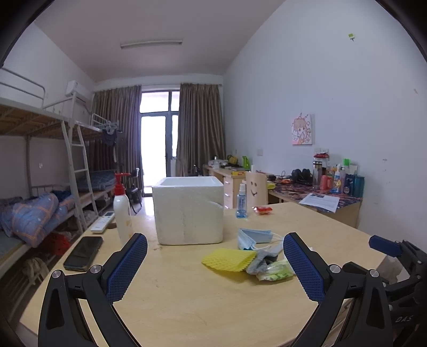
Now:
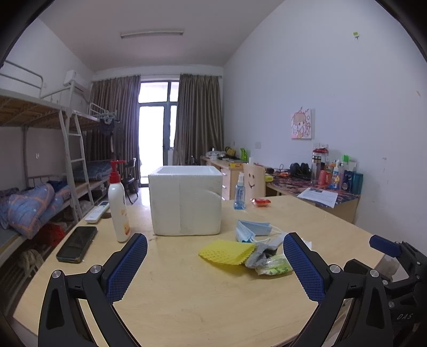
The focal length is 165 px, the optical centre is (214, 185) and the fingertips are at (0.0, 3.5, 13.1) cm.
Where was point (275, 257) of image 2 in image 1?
[275, 263]
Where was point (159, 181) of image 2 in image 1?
[162, 193]
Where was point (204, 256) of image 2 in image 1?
[207, 264]
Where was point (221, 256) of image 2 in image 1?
[224, 264]
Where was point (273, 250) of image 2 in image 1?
[274, 257]
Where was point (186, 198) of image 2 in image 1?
[188, 209]
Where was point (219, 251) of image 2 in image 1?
[222, 258]
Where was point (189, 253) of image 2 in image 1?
[192, 261]
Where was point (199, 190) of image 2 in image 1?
[201, 201]
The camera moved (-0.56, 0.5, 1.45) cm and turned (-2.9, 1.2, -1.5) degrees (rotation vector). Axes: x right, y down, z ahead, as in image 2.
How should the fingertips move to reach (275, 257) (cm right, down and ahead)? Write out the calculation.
Match in image 1: (275, 263)
Lens distortion: too large to triangulate
Depth by eye ≈ 27.4 cm
Right of the camera ≈ 11.3 cm
Down from the camera ≈ 13.4 cm
From the fingertips = (right, down, depth) − fingertips = (11.3, 13.4, 27.4) − (0.0, 3.5, 13.1) = (11.3, 9.9, 14.3) cm
If I closed now, would that point be between the fingertips? no
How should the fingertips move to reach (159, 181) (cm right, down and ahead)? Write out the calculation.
Match in image 1: (162, 193)
Lens distortion: small
Corrected for the turn = (162, 193) rotated by (2.9, -1.2, 1.5) degrees = (158, 183)
Parallax in y = 183 − 181 = 2 px, too small to triangulate
Depth by eye ≈ 36.3 cm
Right of the camera ≈ -12.8 cm
Down from the camera ≈ -1.0 cm
From the fingertips = (right, down, depth) − fingertips = (-12.8, -1.0, 36.3) − (0.0, 3.5, 13.1) = (-12.8, -4.5, 23.2) cm
If I closed now, would that point be between the fingertips? no
